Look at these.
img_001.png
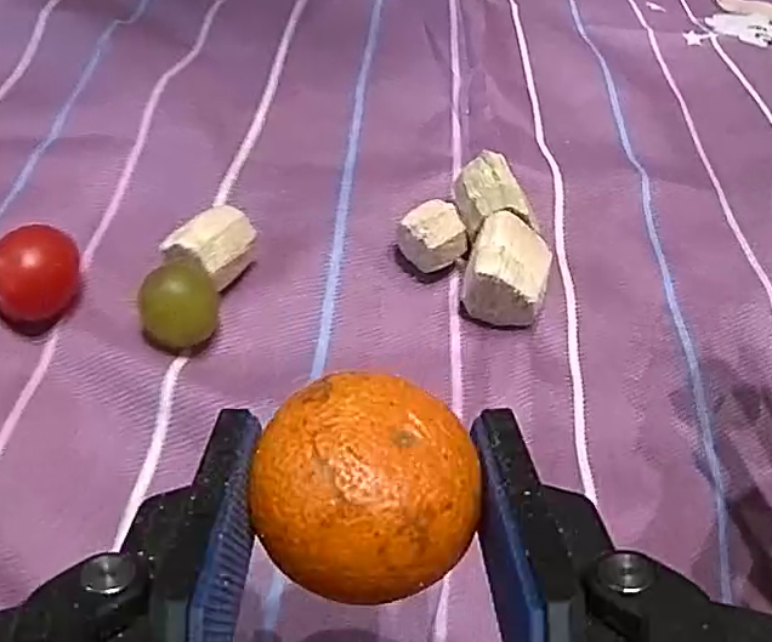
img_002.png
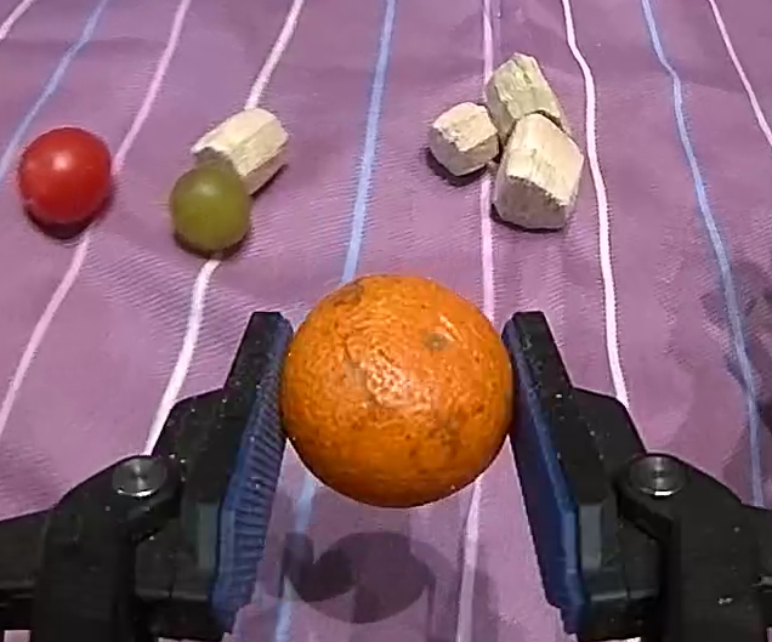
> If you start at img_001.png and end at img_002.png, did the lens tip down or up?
down
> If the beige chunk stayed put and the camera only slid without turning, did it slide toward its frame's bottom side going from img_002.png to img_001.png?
no
